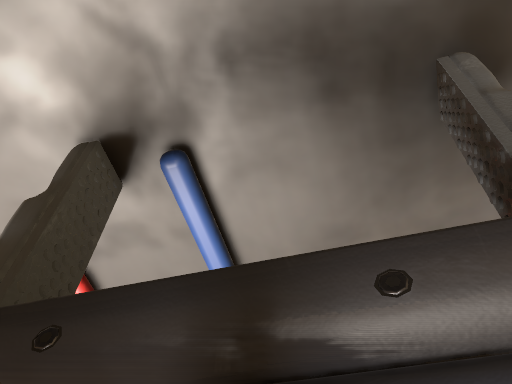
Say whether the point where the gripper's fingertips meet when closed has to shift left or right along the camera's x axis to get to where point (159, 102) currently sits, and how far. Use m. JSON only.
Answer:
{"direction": "left", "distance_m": 0.033}

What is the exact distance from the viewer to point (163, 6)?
0.133 metres

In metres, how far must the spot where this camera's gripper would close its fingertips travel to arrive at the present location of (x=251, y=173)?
0.018

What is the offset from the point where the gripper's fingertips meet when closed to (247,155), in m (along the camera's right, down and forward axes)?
(-0.005, 0.008, 0.006)

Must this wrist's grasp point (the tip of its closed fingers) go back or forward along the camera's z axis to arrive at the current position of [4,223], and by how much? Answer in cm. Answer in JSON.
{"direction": "forward", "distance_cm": 2.8}

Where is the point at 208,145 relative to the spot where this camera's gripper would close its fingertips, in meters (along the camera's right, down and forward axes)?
(-0.019, 0.005, 0.005)

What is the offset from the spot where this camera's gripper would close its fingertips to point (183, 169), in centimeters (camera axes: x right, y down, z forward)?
(-2.7, 1.3, 0.2)

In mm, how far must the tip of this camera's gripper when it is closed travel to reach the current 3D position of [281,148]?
10

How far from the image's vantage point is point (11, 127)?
157 millimetres

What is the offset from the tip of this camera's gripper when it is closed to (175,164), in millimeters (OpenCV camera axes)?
(-29, 12, 0)

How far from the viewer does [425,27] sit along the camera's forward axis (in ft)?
0.440

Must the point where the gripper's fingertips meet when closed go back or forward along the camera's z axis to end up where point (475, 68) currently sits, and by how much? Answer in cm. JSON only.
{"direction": "back", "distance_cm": 2.9}

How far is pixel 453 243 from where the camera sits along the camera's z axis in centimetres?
6.3

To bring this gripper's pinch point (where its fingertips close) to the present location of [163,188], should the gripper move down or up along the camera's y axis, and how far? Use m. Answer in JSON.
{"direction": "down", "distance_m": 0.020}

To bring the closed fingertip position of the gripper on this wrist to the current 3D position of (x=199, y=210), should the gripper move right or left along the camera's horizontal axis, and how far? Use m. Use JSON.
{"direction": "left", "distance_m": 0.022}

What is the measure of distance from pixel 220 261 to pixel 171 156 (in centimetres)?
4.8

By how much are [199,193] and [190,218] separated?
11 millimetres

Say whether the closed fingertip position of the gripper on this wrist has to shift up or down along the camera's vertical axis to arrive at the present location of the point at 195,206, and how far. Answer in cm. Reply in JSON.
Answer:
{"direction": "down", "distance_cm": 2.6}

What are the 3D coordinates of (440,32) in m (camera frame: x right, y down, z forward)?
(0.053, -0.045, 0.135)
